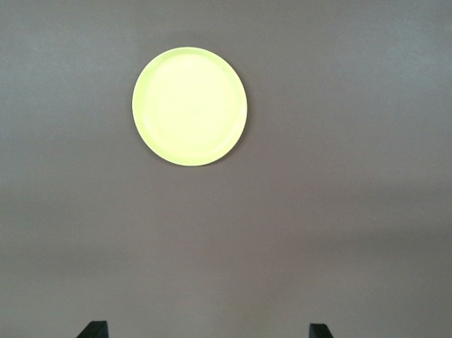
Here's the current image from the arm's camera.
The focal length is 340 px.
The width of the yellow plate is 7.3 inches.
